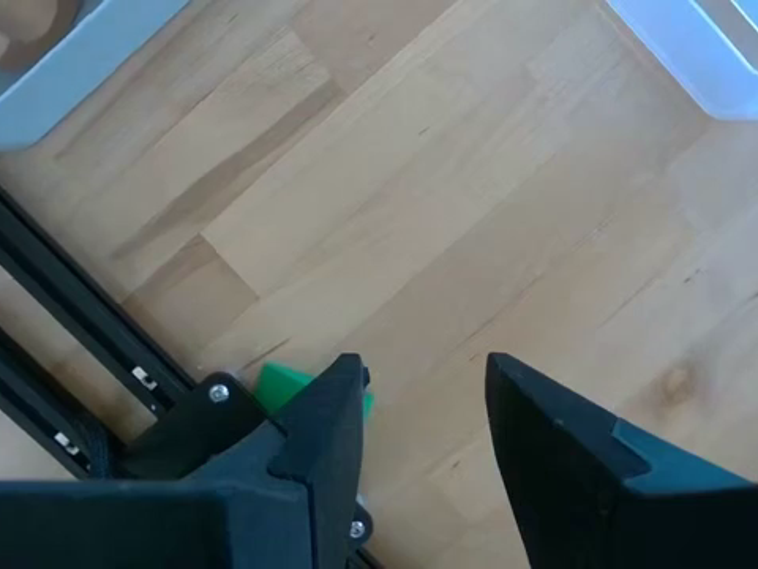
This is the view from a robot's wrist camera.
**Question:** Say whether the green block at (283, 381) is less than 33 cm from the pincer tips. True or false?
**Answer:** True

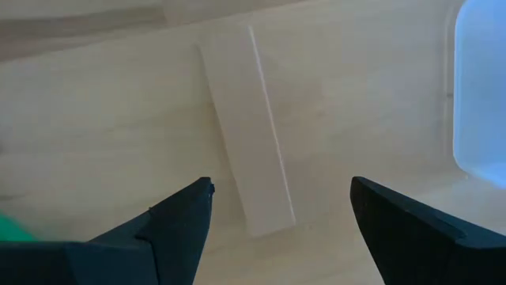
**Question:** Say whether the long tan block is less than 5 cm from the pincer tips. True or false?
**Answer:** False

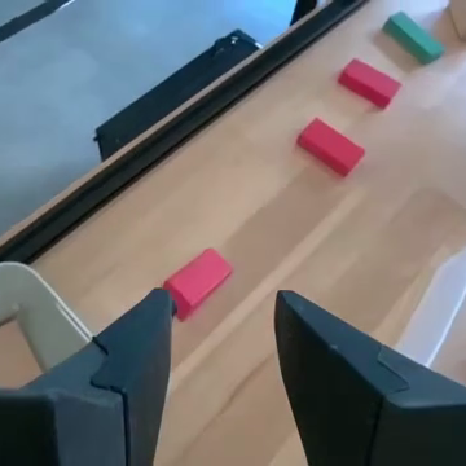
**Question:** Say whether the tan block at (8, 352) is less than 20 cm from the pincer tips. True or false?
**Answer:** False

